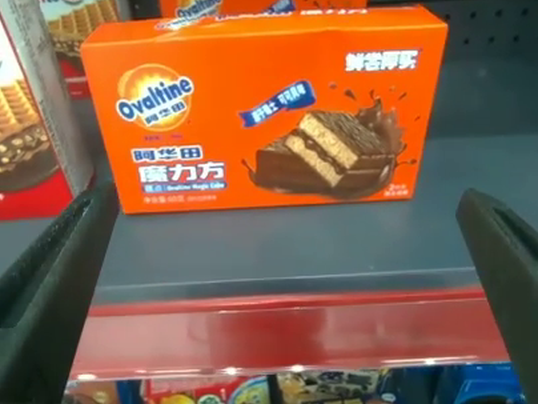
Give an estimate of the overall length of the orange cake box at column 263, row 108. Tell me briefly.
6.8 in, roughly.
How far should the jaws open to grab the orange cake box at column 263, row 108? Tell me briefly.
Around 4.1 in, I'd say.
Can you tell how far the wafer box at column 80, row 2 is from the camera? Tell me briefly.
About 13.5 in.
How much distance separates the camera from the orange cake box at column 263, row 108? Tell me briefly.
I'd say 8.8 in.
